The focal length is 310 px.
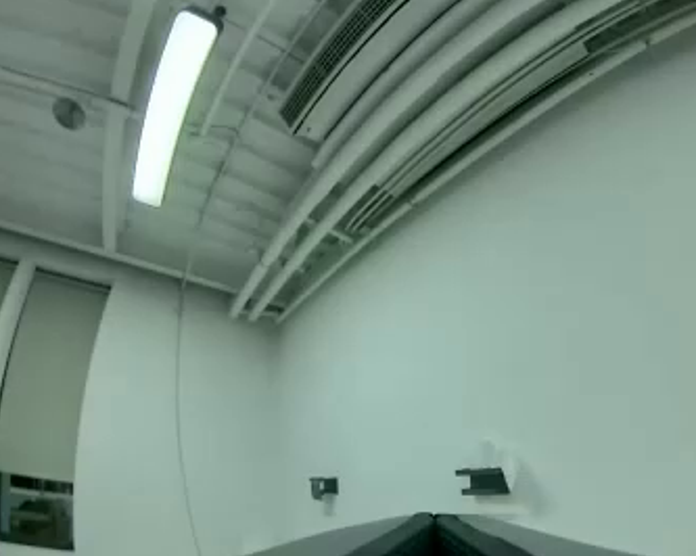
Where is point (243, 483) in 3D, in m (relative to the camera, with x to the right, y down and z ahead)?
(-0.889, 1.514, 2.123)

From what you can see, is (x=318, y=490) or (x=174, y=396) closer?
(x=318, y=490)

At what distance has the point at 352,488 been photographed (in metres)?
1.424

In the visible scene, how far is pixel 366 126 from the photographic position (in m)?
1.427

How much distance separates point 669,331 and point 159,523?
2.937 m

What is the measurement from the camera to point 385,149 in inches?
60.86

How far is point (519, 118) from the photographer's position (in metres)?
1.234

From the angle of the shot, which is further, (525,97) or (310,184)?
(310,184)

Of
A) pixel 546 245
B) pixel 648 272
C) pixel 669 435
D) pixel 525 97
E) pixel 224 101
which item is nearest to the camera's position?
pixel 669 435

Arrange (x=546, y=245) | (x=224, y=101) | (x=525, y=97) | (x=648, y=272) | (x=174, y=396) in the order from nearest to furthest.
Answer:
(x=648, y=272) < (x=546, y=245) < (x=525, y=97) < (x=224, y=101) < (x=174, y=396)

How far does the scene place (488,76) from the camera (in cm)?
113.9

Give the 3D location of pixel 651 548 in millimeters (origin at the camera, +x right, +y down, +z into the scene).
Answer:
(733, 644, 353)

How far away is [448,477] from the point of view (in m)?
0.980

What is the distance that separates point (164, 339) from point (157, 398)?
46.7cm

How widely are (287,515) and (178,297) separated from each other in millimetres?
1958

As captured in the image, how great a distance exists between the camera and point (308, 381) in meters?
2.190

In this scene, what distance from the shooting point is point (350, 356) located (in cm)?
183.4

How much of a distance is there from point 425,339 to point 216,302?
2139 mm

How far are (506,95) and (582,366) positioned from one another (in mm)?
1220

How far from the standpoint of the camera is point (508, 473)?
771 mm

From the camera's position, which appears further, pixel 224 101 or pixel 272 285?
pixel 272 285

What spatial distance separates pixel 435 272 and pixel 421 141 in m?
0.664

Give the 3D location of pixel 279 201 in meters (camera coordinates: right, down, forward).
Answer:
(-0.477, -0.528, 2.283)
